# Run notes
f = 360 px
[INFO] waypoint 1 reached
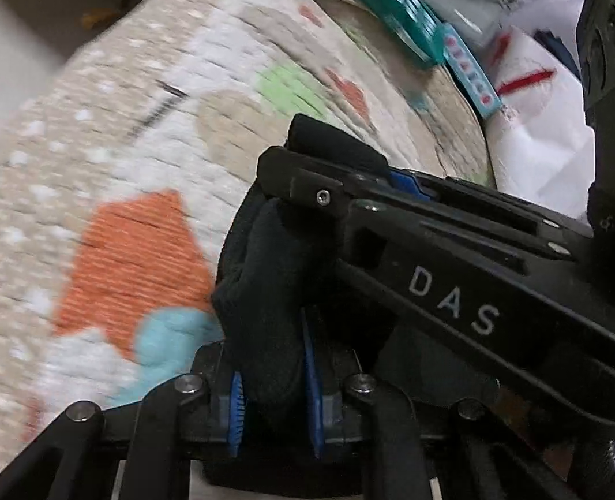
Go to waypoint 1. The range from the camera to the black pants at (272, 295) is twelve centimetres.
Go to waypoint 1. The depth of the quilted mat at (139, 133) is nineteen centimetres.
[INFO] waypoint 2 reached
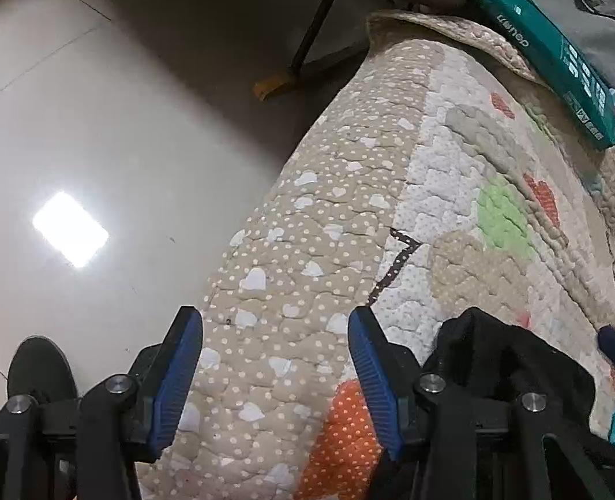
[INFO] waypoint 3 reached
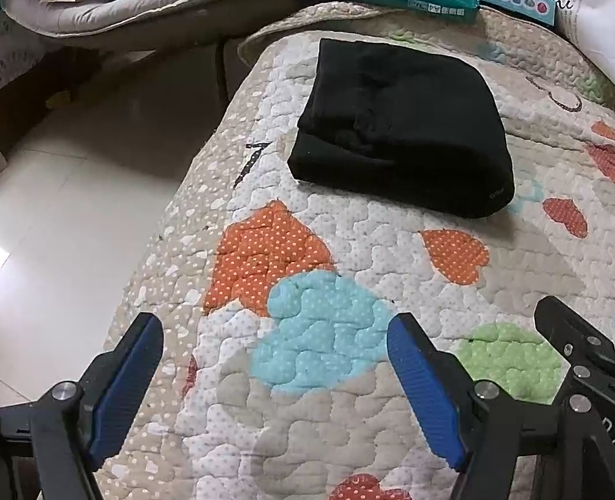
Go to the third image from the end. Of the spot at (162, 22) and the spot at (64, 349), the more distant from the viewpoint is the spot at (162, 22).
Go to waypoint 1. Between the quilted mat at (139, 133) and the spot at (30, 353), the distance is fourteen centimetres.
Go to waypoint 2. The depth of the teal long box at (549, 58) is thirty-seven centimetres.
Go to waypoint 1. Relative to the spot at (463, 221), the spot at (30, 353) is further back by two centimetres.
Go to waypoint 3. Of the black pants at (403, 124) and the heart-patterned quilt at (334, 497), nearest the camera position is the heart-patterned quilt.
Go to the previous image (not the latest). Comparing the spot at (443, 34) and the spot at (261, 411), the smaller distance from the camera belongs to the spot at (261, 411).
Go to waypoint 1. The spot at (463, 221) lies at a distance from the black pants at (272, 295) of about seven centimetres.
